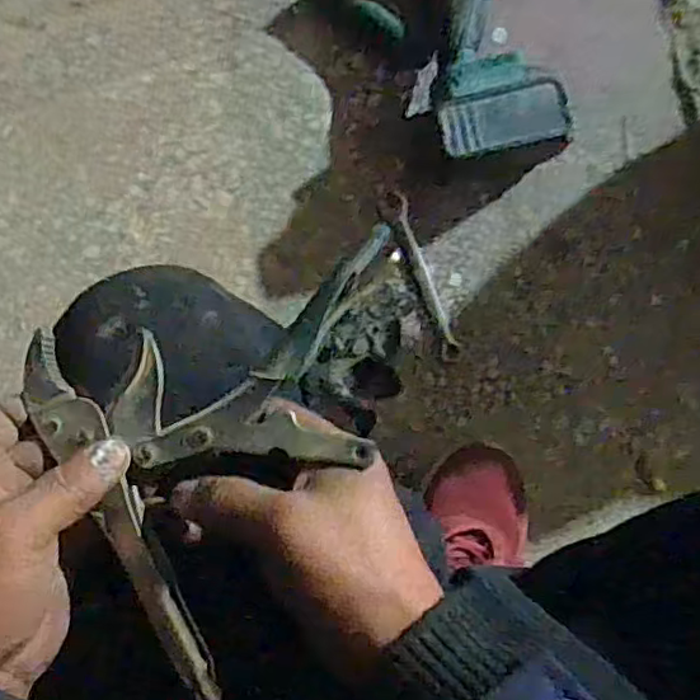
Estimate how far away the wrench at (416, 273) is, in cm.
68.3
